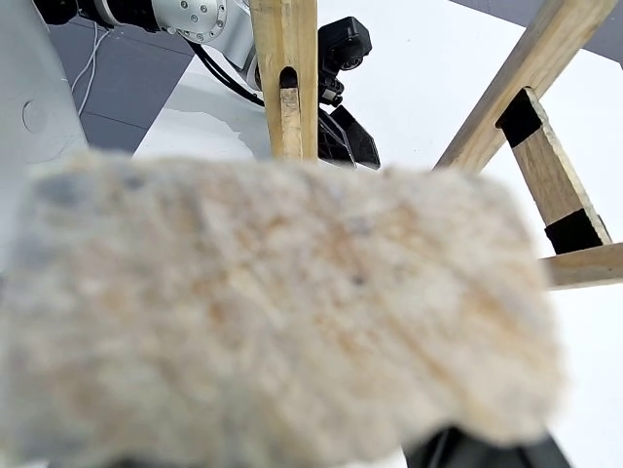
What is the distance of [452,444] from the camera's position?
2.98 inches

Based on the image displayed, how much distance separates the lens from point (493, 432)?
0.082 metres

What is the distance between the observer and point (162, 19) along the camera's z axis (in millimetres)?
306
